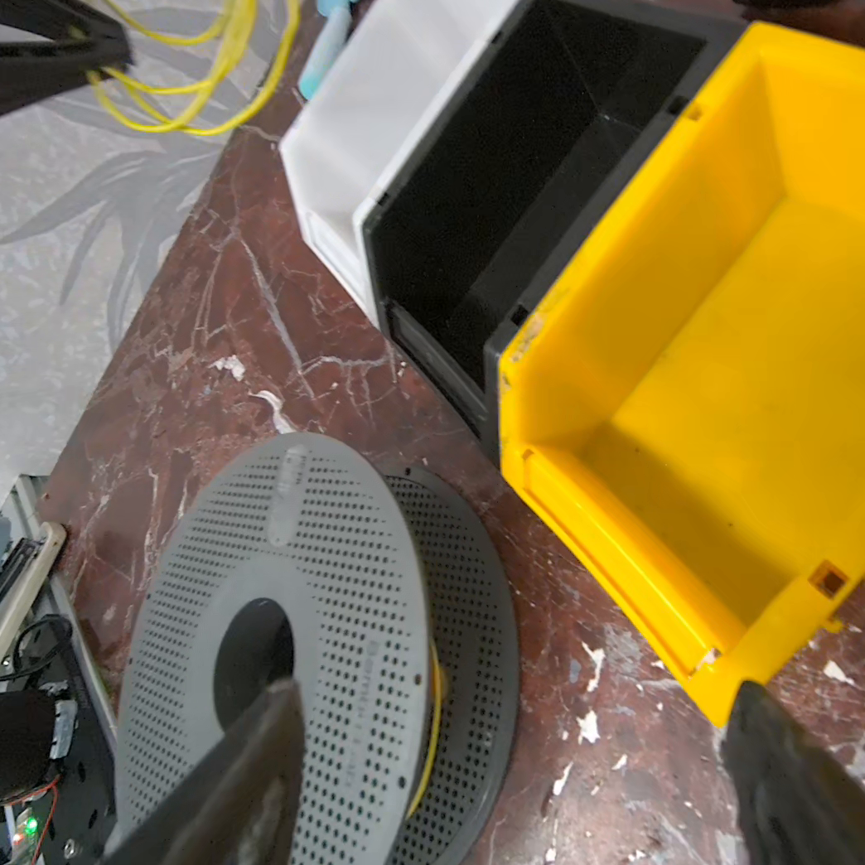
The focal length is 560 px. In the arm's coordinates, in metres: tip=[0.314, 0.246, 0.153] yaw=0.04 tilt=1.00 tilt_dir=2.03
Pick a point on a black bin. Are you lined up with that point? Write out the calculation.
Black bin: pixel (569, 99)
Going straight down, the gripper lands at: (667, 676)
Error right in the image: about -0.032 m
Error up in the image: about 0.267 m
Image right, in the arm's axes = (cos(yaw), sin(yaw)) = (cos(0.04), sin(0.04)) = (0.999, 0.040)
Image up, in the arm's axes = (-sin(yaw), cos(yaw)) = (-0.040, 0.999)
Move = error right * image right + error up * image up = -0.032 * (0.999, 0.040) + 0.267 * (-0.040, 0.999) = (-0.043, 0.265) m
Goal = tip + move = (0.314, 0.246) + (-0.043, 0.265) = (0.271, 0.511) m
Length of the move = sqrt((-0.043)^2 + 0.265^2) = 0.268 m
Lined up (within 0.02 m)? 0.268 >= 0.02, so no
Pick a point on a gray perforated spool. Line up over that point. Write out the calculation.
Gray perforated spool: pixel (471, 624)
Going straight down, the gripper lands at: (667, 676)
Error right in the image: about -0.109 m
Error up in the image: about 0.016 m
Image right, in the arm's axes = (cos(yaw), sin(yaw)) = (cos(0.04), sin(0.04)) = (0.999, 0.040)
Image up, in the arm's axes = (-sin(yaw), cos(yaw)) = (-0.040, 0.999)
Move = error right * image right + error up * image up = -0.109 * (0.999, 0.040) + 0.016 * (-0.040, 0.999) = (-0.110, 0.012) m
Goal = tip + move = (0.314, 0.246) + (-0.110, 0.012) = (0.204, 0.258) m
Length of the move = sqrt((-0.110)^2 + 0.012^2) = 0.111 m
Lined up before moving (within 0.02 m)? 0.111 >= 0.02, so no
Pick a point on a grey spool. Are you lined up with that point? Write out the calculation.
Grey spool: pixel (299, 531)
Going straight down, the gripper lands at: (667, 676)
Error right in the image: about -0.160 m
Error up in the image: about 0.052 m
Image right, in the arm's axes = (cos(yaw), sin(yaw)) = (cos(0.04), sin(0.04)) = (0.999, 0.040)
Image up, in the arm's axes = (-sin(yaw), cos(yaw)) = (-0.040, 0.999)
Move = error right * image right + error up * image up = -0.160 * (0.999, 0.040) + 0.052 * (-0.040, 0.999) = (-0.162, 0.046) m
Goal = tip + move = (0.314, 0.246) + (-0.162, 0.046) = (0.152, 0.292) m
Length of the move = sqrt((-0.162)^2 + 0.046^2) = 0.168 m
Lined up (within 0.02 m)? 0.168 >= 0.02, so no
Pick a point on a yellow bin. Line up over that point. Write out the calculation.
Yellow bin: pixel (862, 251)
Going straight down, the gripper lands at: (667, 676)
Error right in the image: about 0.080 m
Error up in the image: about 0.142 m
Image right, in the arm's axes = (cos(yaw), sin(yaw)) = (cos(0.04), sin(0.04)) = (0.999, 0.040)
Image up, in the arm's axes = (-sin(yaw), cos(yaw)) = (-0.040, 0.999)
Move = error right * image right + error up * image up = 0.080 * (0.999, 0.040) + 0.142 * (-0.040, 0.999) = (0.074, 0.145) m
Goal = tip + move = (0.314, 0.246) + (0.074, 0.145) = (0.388, 0.391) m
Length of the move = sqrt(0.074^2 + 0.145^2) = 0.163 m
Lined up before moving (within 0.02 m)? 0.163 >= 0.02, so no
